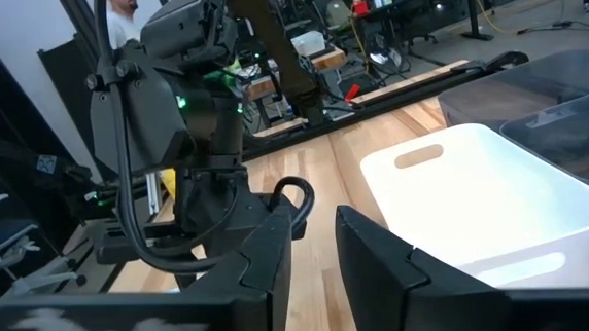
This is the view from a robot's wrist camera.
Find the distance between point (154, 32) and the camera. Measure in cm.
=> 25.3
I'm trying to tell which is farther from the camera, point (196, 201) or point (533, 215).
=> point (533, 215)
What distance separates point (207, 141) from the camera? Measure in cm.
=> 24.9
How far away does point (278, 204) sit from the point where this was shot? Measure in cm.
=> 27.0
